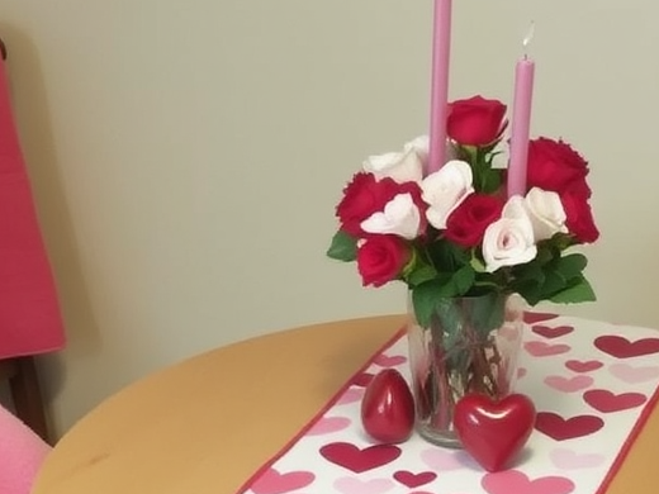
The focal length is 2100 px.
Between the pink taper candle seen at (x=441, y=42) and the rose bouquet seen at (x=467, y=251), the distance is 0.2 m.
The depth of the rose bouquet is 2.1 m.
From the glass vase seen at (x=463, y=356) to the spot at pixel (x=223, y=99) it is 0.9 m.
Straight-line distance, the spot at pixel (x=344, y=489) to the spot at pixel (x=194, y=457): 0.2 m.
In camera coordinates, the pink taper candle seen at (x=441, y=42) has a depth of 2.1 m.
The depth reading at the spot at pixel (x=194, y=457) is 2.3 m.
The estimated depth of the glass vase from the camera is 2.3 m.
